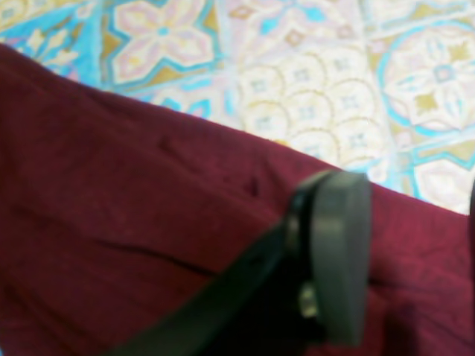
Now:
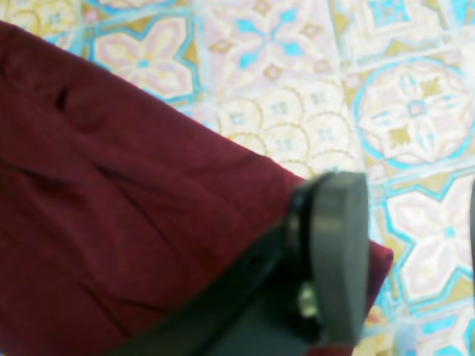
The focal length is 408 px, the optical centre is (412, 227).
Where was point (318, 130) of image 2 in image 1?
[342, 97]
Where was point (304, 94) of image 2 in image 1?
[327, 61]
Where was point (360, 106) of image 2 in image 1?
[385, 72]
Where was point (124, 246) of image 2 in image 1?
[148, 216]
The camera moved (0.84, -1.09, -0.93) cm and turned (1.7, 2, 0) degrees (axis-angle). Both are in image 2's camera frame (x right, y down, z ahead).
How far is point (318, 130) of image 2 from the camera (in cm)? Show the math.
Same point in image 1: (342, 97)
Lens distortion: small
Corrected for the turn = (342, 97) rotated by (-1.7, -2, 0) degrees = (328, 109)
Shift in y = 109 - 130 = -21 px
Pixels from centre = 109 - 227 = -118 px
Depth = (focal length · move down - pixels from centre · move ahead) / shift = (408 · (-1.09) - (-118) · (-0.93)) / (-21) = (-444.72 - 109.74) / (-21) = -554.46 / (-21) = 26.4 cm
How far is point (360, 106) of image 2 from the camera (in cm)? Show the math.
Same point in image 1: (385, 72)
Lens distortion: small
Corrected for the turn = (385, 72) rotated by (-1.7, -2, 0) degrees = (371, 85)
Shift in y = 85 - 106 = -21 px
Pixels from centre = 85 - 227 = -142 px
Depth = (focal length · move down - pixels from centre · move ahead) / shift = (408 · (-1.09) - (-142) · (-0.93)) / (-21) = (-444.72 - 132.06) / (-21) = -576.78 / (-21) = 27.5 cm
